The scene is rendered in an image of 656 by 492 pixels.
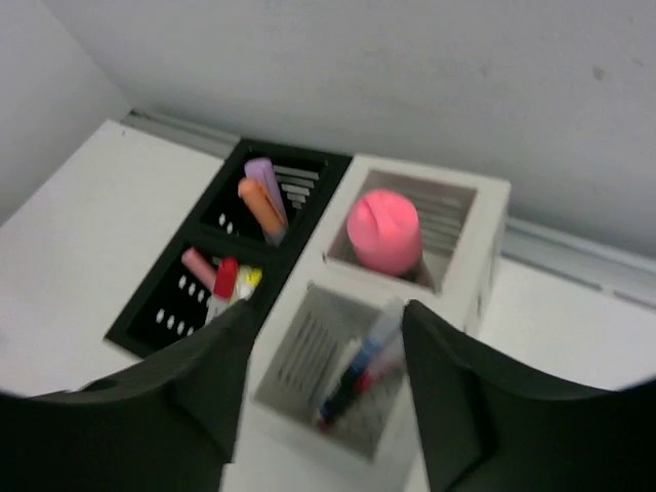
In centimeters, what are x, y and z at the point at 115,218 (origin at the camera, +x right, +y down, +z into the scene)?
(-29.5, -4.3, 53.6)

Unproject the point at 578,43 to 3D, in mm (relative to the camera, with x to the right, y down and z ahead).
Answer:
(155, -132, 254)

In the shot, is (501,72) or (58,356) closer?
(501,72)

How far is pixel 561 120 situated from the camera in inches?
11.96

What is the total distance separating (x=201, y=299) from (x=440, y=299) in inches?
7.60

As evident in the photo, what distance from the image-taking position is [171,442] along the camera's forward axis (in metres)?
0.071

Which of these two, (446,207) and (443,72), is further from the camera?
(443,72)

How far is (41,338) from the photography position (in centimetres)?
46.3

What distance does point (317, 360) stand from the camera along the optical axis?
28.6 cm

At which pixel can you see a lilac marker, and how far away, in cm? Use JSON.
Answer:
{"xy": [260, 172], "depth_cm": 31.4}

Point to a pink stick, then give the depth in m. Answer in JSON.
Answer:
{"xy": [200, 267], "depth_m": 0.292}

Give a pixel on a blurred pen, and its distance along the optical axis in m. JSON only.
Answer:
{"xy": [360, 372], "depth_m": 0.242}

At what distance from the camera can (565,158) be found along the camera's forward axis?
32.8 cm

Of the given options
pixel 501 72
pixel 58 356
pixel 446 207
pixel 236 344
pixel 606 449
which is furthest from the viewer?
pixel 58 356

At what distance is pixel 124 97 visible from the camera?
0.770 meters

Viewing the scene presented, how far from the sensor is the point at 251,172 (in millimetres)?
316

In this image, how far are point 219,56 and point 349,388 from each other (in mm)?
425

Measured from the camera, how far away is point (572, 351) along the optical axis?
0.306 m

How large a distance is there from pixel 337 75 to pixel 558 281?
0.280 metres

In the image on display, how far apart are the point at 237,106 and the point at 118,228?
228 mm
